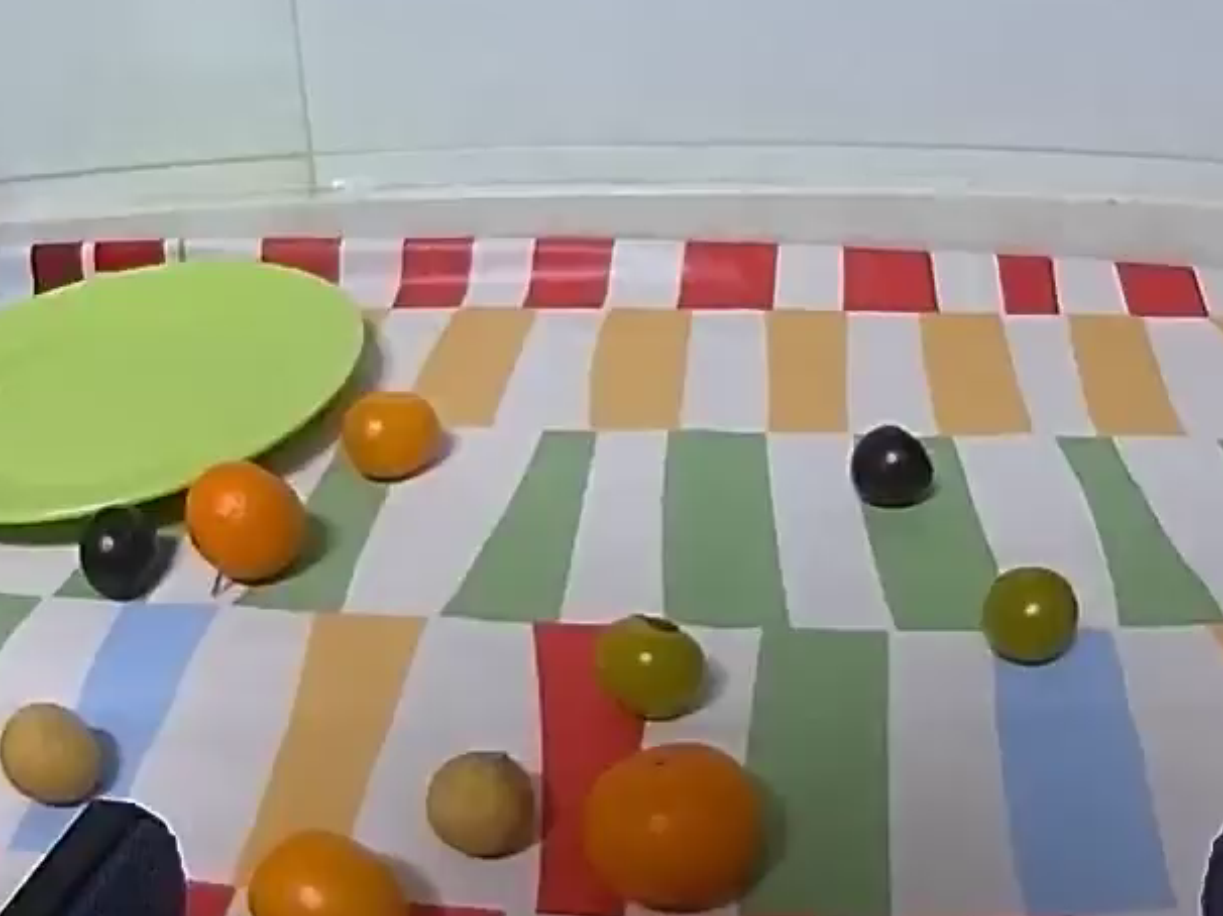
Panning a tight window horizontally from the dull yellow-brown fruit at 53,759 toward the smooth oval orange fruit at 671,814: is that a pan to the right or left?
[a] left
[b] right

b

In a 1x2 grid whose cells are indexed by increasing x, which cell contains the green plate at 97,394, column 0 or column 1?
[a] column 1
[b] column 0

b

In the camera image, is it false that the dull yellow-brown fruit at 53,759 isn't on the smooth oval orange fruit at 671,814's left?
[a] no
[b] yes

b

